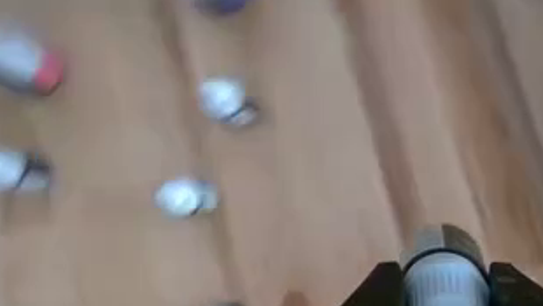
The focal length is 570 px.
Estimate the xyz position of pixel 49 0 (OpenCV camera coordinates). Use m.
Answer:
(-0.124, -0.087, 0.369)

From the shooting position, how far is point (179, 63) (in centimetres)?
34.5

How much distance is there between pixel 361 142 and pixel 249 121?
6.3 cm

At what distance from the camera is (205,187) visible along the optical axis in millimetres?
316

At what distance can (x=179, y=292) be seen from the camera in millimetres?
324

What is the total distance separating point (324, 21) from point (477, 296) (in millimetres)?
256

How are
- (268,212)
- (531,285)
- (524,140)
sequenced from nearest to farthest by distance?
1. (531,285)
2. (524,140)
3. (268,212)

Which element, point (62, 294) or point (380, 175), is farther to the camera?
point (62, 294)

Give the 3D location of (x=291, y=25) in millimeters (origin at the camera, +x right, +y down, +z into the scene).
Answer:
(13, -72, 332)

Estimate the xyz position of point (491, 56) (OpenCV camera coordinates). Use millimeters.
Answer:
(121, -54, 301)

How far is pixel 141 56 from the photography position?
35.0 cm

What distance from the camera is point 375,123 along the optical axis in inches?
12.28

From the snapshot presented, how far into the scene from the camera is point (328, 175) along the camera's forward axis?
1.030 ft

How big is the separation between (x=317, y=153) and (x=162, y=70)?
102mm

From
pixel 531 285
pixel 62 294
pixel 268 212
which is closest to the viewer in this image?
pixel 531 285

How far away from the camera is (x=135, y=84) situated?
0.349 m

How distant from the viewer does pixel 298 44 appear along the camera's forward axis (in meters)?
0.330

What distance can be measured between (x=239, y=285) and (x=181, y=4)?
0.164 metres

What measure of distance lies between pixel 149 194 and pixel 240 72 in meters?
0.085

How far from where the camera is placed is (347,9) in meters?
0.326

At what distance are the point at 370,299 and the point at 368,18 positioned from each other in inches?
10.22

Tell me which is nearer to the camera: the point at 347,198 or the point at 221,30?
the point at 347,198

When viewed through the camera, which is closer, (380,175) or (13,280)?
(380,175)
